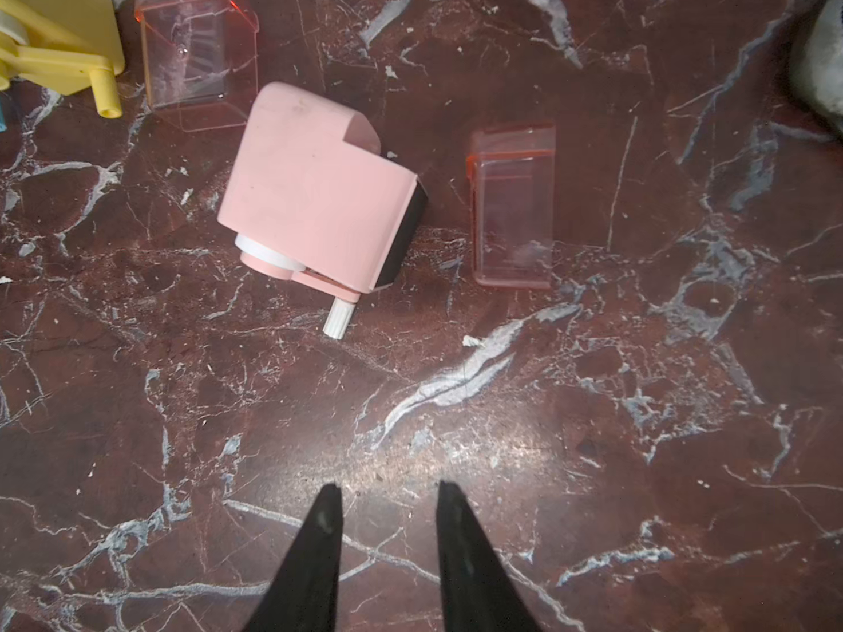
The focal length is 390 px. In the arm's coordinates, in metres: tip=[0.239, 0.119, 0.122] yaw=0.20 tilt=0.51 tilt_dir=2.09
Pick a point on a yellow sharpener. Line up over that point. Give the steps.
Yellow sharpener: pixel (5, 27)
Going straight down, the gripper lands at: (427, 389)
Gap right in the picture ≈ -0.179 m
Gap up in the picture ≈ 0.157 m
Picture right, in the arm's axes = (cos(yaw), sin(yaw)) = (cos(0.20), sin(0.20)) = (0.980, 0.199)
Picture up, in the arm's axes = (-sin(yaw), cos(yaw)) = (-0.199, 0.980)
Move = gap right × picture right + gap up × picture up = -0.179 × (0.980, 0.199) + 0.157 × (-0.199, 0.980) = (-0.207, 0.118) m
New position = tip + move = (0.239, 0.119) + (-0.207, 0.118) = (0.032, 0.237) m
Length of the move = √((-0.207)² + 0.118²) = 0.238 m
Lined up before moving (within 0.02 m)? 0.238 ≥ 0.02, so no
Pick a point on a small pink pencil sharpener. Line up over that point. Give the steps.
Small pink pencil sharpener: pixel (322, 208)
Going straight down, the gripper lands at: (427, 389)
Gap right in the picture ≈ -0.037 m
Gap up in the picture ≈ 0.080 m
Picture right, in the arm's axes = (cos(yaw), sin(yaw)) = (cos(0.20), sin(0.20)) = (0.980, 0.199)
Picture up, in the arm's axes = (-sin(yaw), cos(yaw)) = (-0.199, 0.980)
Move = gap right × picture right + gap up × picture up = -0.037 × (0.980, 0.199) + 0.080 × (-0.199, 0.980) = (-0.052, 0.071) m
New position = tip + move = (0.239, 0.119) + (-0.052, 0.071) = (0.187, 0.190) m
Length of the move = √((-0.052)² + 0.071²) = 0.088 m
Lined up before moving (within 0.02 m)? 0.088 ≥ 0.02, so no
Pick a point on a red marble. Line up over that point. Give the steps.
Red marble: pixel (684, 421)
Going straight down, the gripper lands at: (427, 389)
Gap right in the picture ≈ 0.125 m
Gap up in the picture ≈ -0.009 m
Picture right, in the arm's axes = (cos(yaw), sin(yaw)) = (cos(0.20), sin(0.20)) = (0.980, 0.199)
Picture up, in the arm's axes = (-sin(yaw), cos(yaw)) = (-0.199, 0.980)
Move = gap right × picture right + gap up × picture up = 0.125 × (0.980, 0.199) + (-0.009) × (-0.199, 0.980) = (0.124, 0.016) m
New position = tip + move = (0.239, 0.119) + (0.124, 0.016) = (0.363, 0.135) m
Length of the move = √(0.124² + 0.016²) = 0.125 m
Lined up before moving (within 0.02 m)? 0.125 ≥ 0.02, so no
